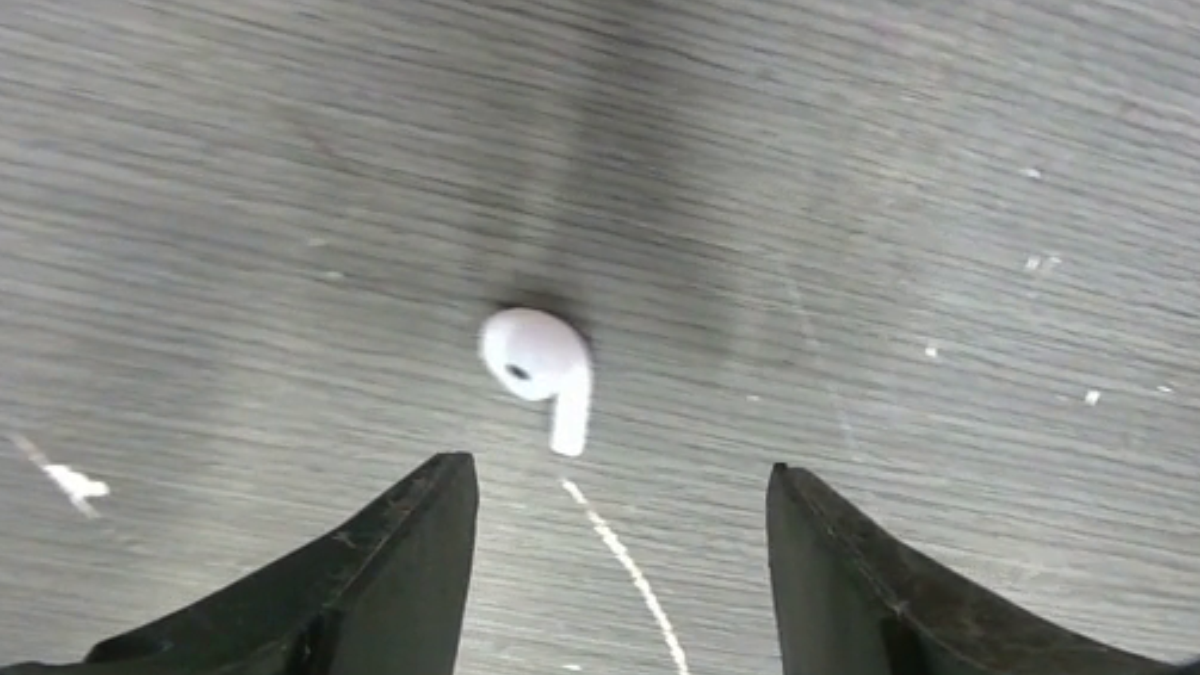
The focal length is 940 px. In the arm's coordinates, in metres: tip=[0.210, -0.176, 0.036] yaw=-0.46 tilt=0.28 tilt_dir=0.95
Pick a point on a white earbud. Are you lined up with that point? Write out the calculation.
White earbud: pixel (537, 366)
Where the gripper would land: (611, 385)
Offset right in the picture ~ -0.013 m
Offset up in the picture ~ 0.008 m
Picture right, in the arm's axes = (cos(yaw), sin(yaw)) = (cos(-0.46), sin(-0.46)) = (0.896, -0.444)
Picture up, in the arm's axes = (-sin(yaw), cos(yaw)) = (0.444, 0.896)
Move = offset right * picture right + offset up * picture up = -0.013 * (0.896, -0.444) + 0.008 * (0.444, 0.896) = (-0.008, 0.013) m
New position = tip + move = (0.210, -0.176) + (-0.008, 0.013) = (0.202, -0.163) m
Length of the move = sqrt((-0.008)**2 + 0.013**2) = 0.015 m
Lined up (within 0.02 m)? 0.015 < 0.02, so yes
